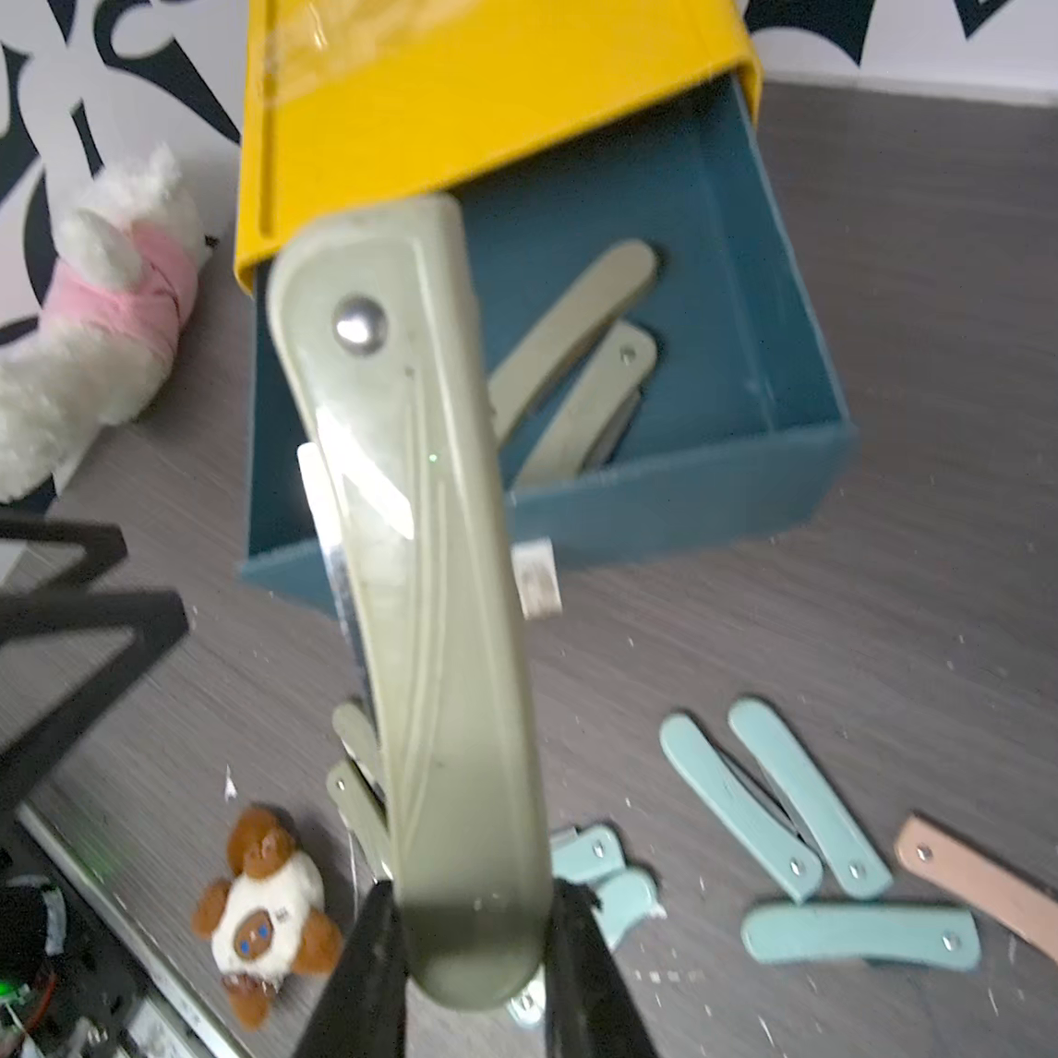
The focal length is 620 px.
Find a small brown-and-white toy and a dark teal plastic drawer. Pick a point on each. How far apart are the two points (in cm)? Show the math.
Small brown-and-white toy: at (260, 917), depth ≈ 35.2 cm
Dark teal plastic drawer: at (735, 451), depth ≈ 16.0 cm
Gap across the image ≈ 29.1 cm
Depth gap = 35.2 - 16.0 = 19.2 cm
Distance = sqrt(gap across the image^2 + depth gap^2) = sqrt(29.1^2 + 19.2^2) = 34.9 cm
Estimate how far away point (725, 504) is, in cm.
18.8
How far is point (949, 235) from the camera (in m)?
0.38
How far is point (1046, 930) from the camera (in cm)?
26.7
